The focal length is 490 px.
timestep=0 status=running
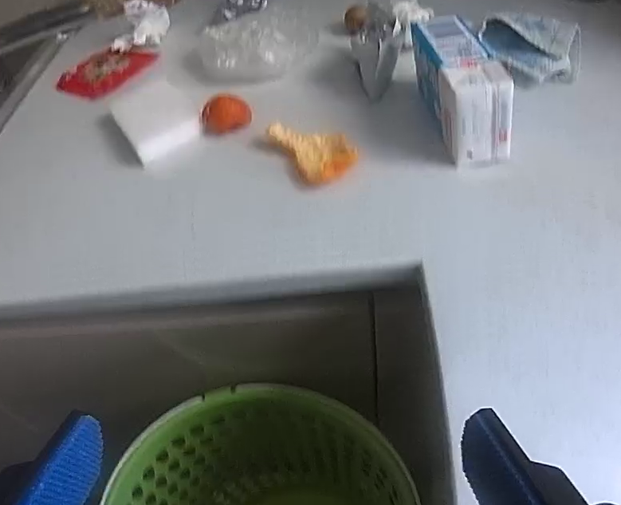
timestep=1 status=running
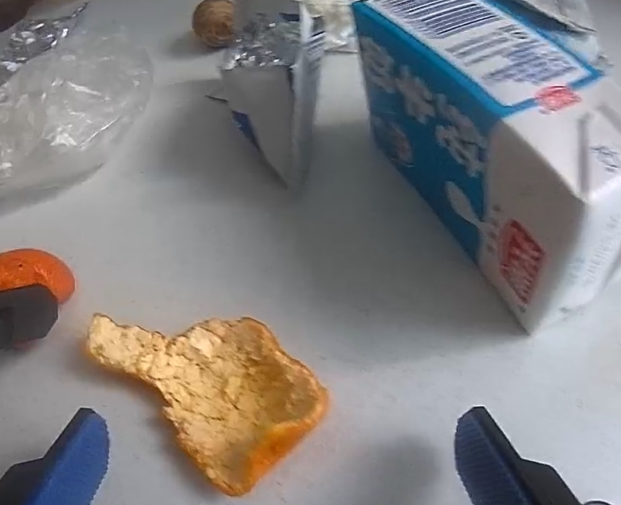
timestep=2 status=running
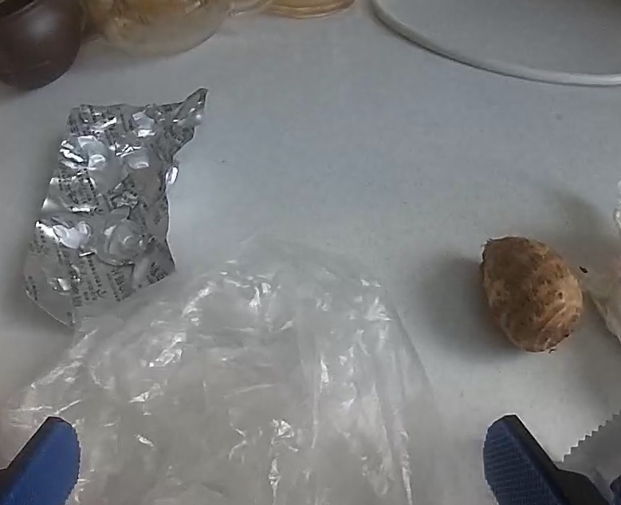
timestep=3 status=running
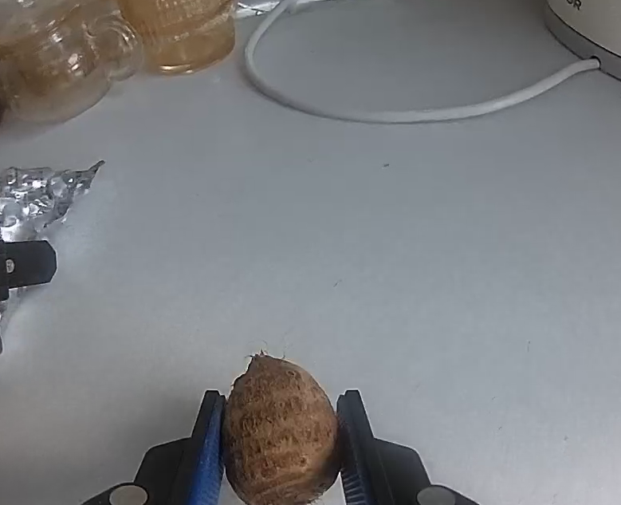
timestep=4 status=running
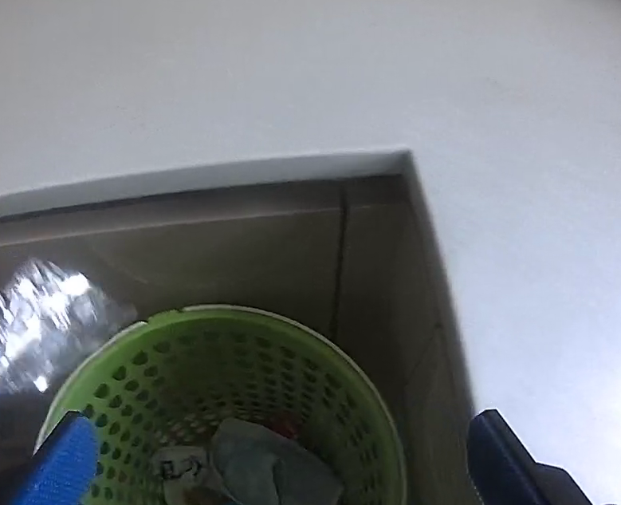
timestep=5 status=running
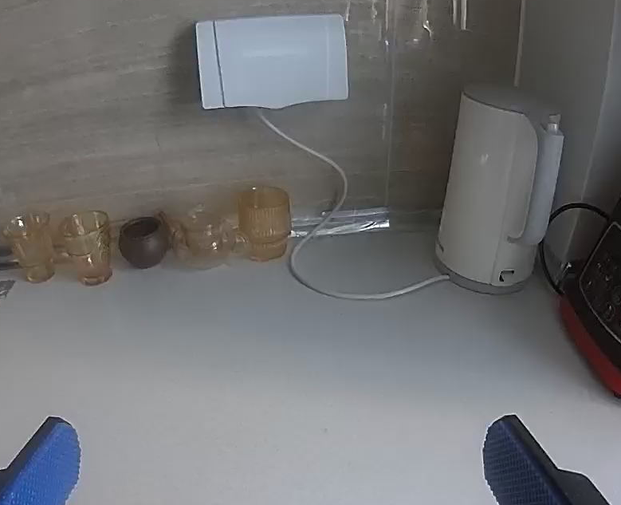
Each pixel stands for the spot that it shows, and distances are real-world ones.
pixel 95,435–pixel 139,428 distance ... 4.7 centimeters
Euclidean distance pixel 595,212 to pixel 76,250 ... 70.8 centimeters
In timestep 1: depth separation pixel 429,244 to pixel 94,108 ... 3.8 centimeters
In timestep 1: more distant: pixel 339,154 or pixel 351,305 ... pixel 339,154
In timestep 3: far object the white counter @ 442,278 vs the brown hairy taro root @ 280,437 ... the white counter
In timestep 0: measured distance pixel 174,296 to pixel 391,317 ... 14.6 centimeters
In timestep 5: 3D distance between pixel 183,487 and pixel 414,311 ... 35.1 centimeters
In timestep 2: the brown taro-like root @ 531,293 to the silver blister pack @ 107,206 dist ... 15.7 centimeters
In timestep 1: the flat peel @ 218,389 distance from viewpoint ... 13.7 centimeters
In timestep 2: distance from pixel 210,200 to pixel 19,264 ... 8.6 centimeters
